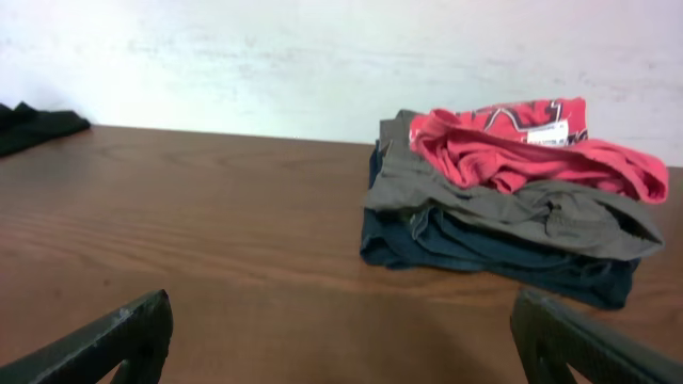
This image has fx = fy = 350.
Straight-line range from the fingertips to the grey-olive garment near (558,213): 27.7 centimeters.
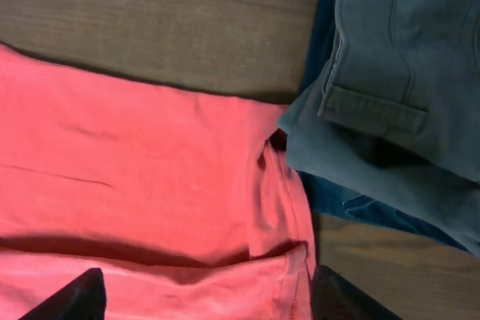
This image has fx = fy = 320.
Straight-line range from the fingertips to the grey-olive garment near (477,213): 16.5 centimeters.
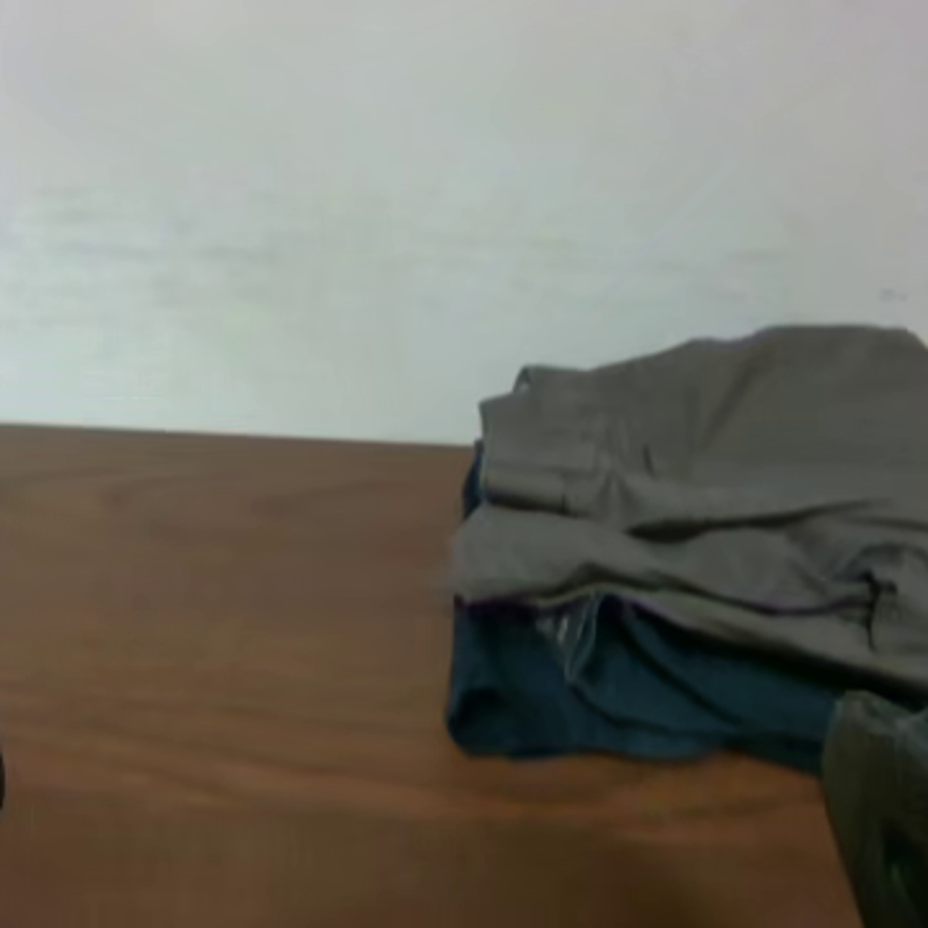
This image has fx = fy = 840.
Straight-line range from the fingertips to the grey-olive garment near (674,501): 27.2 centimeters.
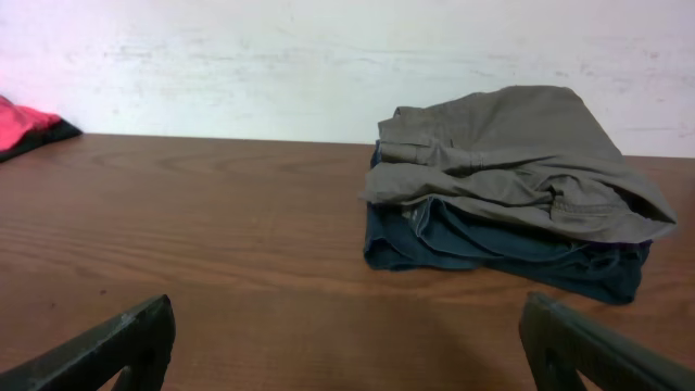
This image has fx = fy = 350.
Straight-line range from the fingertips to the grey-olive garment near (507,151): 28.4 centimeters.
